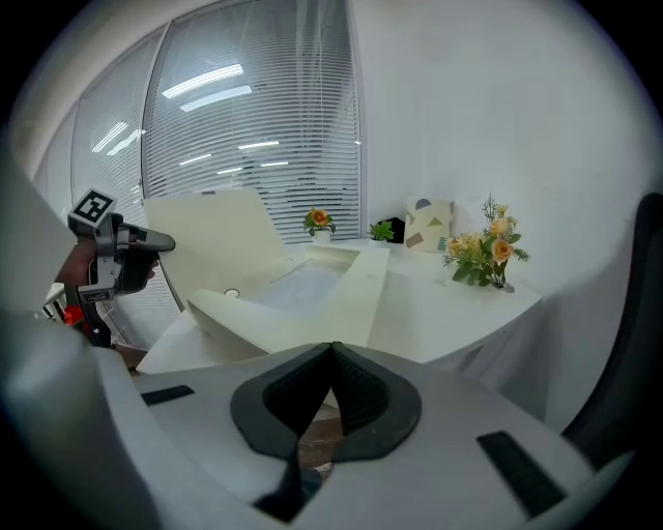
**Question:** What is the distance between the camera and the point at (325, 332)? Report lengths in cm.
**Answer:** 13.3 centimeters.

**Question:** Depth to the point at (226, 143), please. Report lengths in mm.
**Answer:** 492 millimeters.

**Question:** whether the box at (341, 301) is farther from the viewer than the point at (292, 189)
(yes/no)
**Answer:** No.

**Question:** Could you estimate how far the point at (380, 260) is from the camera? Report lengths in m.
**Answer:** 0.286 meters.

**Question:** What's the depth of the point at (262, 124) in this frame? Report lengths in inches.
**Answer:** 19.6 inches.

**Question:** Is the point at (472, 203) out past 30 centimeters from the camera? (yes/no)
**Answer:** Yes.

